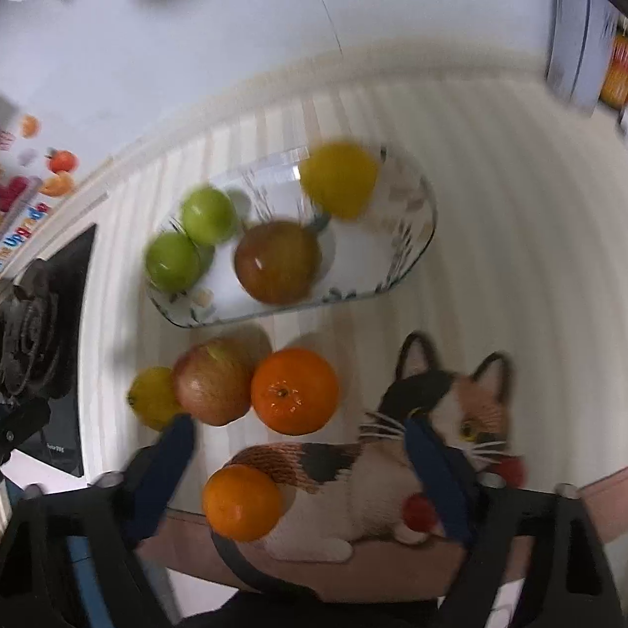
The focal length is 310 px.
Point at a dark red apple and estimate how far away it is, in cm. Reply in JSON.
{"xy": [279, 262], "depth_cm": 20.0}
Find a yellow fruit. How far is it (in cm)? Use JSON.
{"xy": [341, 180], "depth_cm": 20.2}
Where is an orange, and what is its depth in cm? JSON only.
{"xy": [295, 390], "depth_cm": 19.3}
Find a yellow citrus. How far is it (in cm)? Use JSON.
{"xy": [153, 397], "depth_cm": 23.1}
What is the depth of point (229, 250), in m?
0.28
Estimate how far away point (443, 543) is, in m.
0.18
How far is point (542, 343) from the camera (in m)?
0.18
